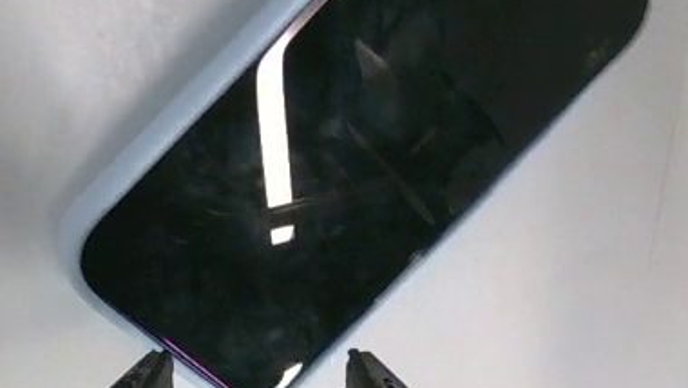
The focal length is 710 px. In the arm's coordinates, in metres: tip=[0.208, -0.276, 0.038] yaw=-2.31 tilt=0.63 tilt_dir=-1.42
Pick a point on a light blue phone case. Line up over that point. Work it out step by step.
Light blue phone case: at (102, 189)
Spot straight below the gripper: (217, 323)
Offset right in the picture: about -0.023 m
Offset up in the picture: about 0.034 m
Picture right, in the arm's axes = (cos(yaw), sin(yaw)) = (cos(-2.31), sin(-2.31)) = (-0.674, -0.739)
Picture up, in the arm's axes = (-sin(yaw), cos(yaw)) = (0.739, -0.674)
Move = offset right * picture right + offset up * picture up = -0.023 * (-0.674, -0.739) + 0.034 * (0.739, -0.674) = (0.041, -0.006) m
Target = tip + move = (0.208, -0.276) + (0.041, -0.006) = (0.249, -0.282) m
Distance to move = sqrt(0.041^2 + (-0.006)^2) = 0.041 m
Lined up before moving (within 0.02 m)? 0.041 >= 0.02, so no
